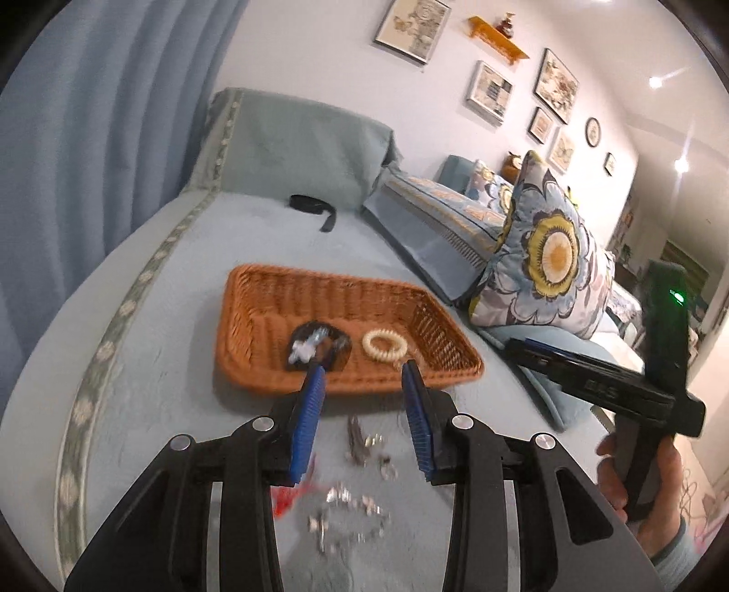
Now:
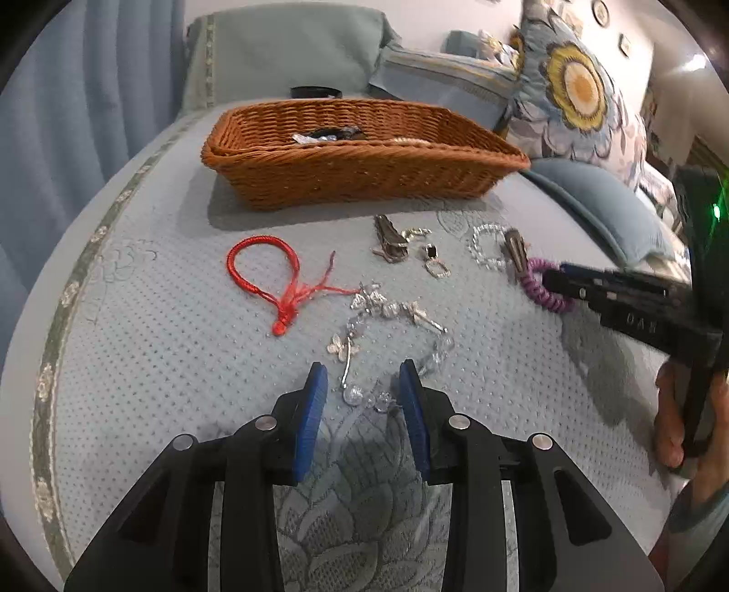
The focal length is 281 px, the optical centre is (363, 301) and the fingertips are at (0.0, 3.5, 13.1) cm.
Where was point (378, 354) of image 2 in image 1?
[342, 531]
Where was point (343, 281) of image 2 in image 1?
[320, 481]
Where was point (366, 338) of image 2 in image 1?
[334, 521]
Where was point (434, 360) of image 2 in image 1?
[379, 533]
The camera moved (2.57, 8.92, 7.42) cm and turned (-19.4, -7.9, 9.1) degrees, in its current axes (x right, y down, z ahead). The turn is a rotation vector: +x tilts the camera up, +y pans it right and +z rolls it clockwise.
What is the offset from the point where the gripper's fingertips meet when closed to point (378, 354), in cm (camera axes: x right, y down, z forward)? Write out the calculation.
In image 1: (342, 531)
Lens distortion: too large to triangulate
Depth ~ 13.8 cm
Right of the camera = (x - centre x) * depth / focal length = (378 - 363) * 13.8 / 281 = 0.7 cm
Down from the camera = (y - centre y) * depth / focal length = (354 - 301) * 13.8 / 281 = 2.6 cm
Offset = (right, down, depth) - fingertips = (0.7, 2.6, 13.8) - (0.0, 3.5, 13.1) = (0.7, -0.9, 0.7) cm
Between the fingers? maybe
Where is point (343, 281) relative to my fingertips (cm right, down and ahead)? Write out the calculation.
In image 1: (320, 481)
Lens distortion: too large to triangulate
Depth ~ 16.7 cm
Right of the camera = (x - centre x) * depth / focal length = (343 - 363) * 16.7 / 281 = -1.2 cm
Down from the camera = (y - centre y) * depth / focal length = (281 - 301) * 16.7 / 281 = -1.2 cm
Offset = (right, down, depth) - fingertips = (-1.2, -1.2, 16.7) - (0.0, 3.5, 13.1) = (-1.2, -4.7, 3.6) cm
Between the fingers? no
